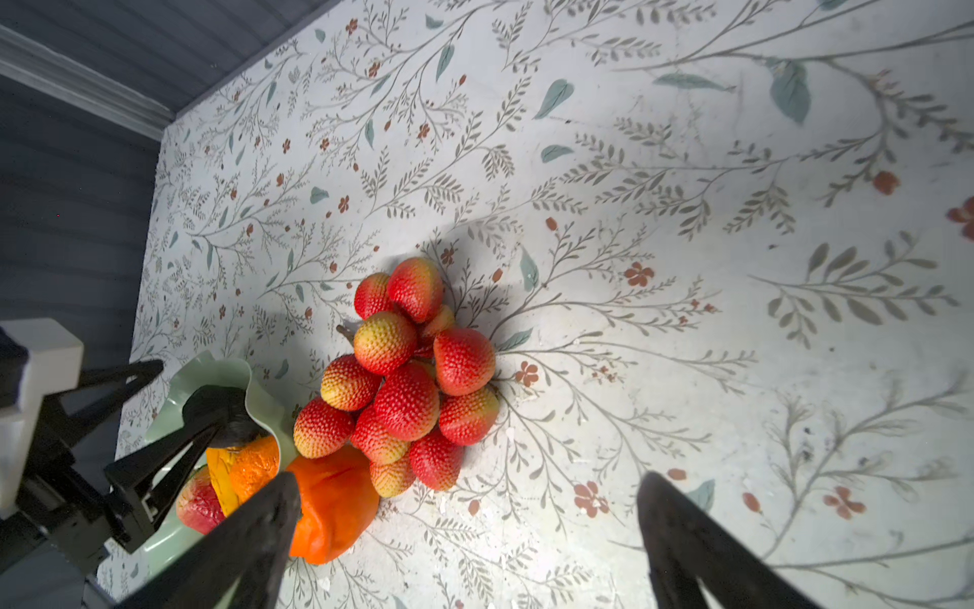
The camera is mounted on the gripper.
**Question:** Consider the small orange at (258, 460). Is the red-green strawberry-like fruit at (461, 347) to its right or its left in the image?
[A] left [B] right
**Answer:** [B] right

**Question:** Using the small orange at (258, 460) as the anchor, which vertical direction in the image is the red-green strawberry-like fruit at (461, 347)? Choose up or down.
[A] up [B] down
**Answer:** [A] up

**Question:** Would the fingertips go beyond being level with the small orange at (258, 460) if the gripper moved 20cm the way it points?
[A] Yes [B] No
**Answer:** [A] Yes

